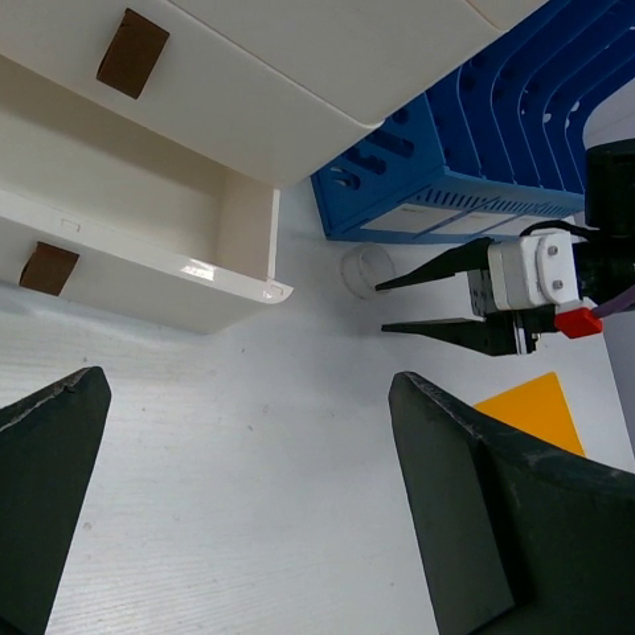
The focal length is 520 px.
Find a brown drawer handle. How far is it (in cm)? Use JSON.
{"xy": [138, 42], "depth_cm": 22.7}
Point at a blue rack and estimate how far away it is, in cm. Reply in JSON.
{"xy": [520, 115], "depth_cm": 47.3}
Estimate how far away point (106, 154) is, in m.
0.353
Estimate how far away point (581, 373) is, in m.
0.701
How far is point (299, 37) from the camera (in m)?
0.227
